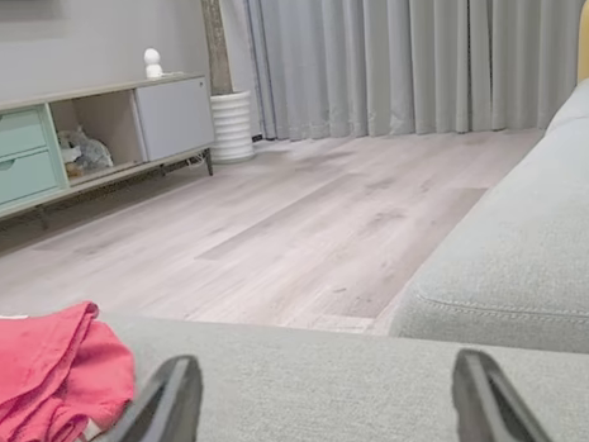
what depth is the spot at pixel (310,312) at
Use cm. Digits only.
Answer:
145.8
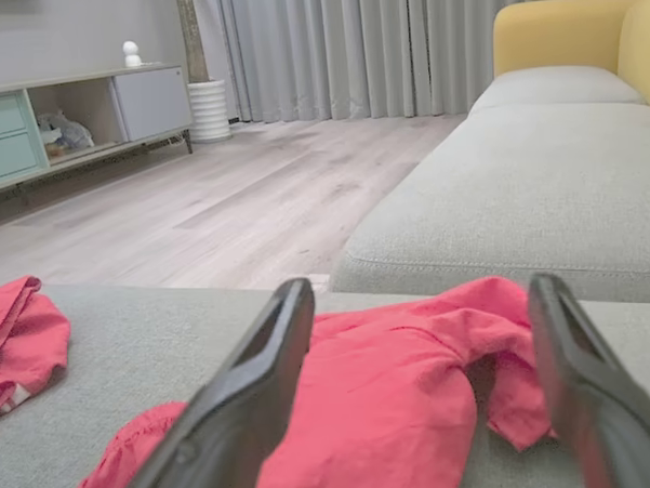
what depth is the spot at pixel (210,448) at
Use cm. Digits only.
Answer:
7.5
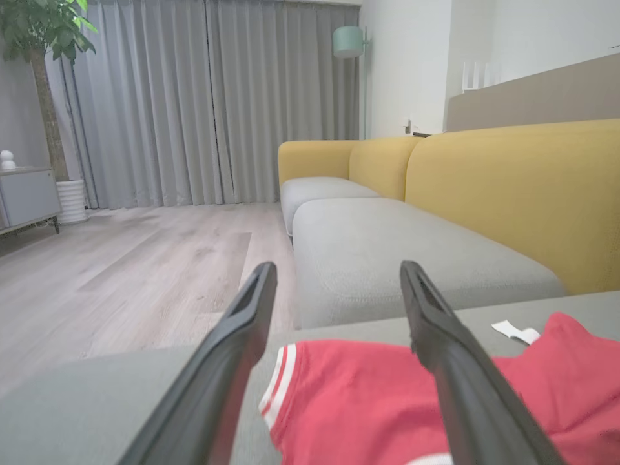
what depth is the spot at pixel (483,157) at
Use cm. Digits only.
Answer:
102.5
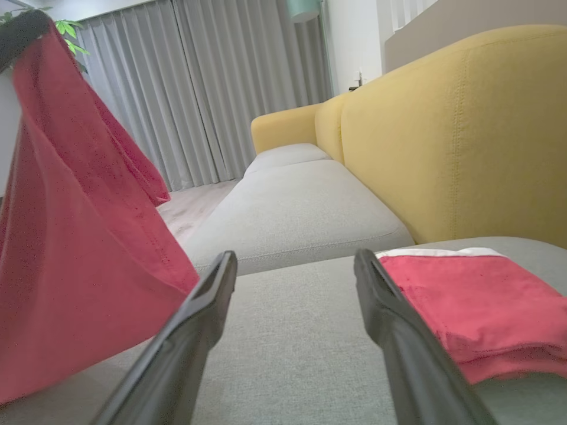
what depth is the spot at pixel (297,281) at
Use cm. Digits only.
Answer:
40.1
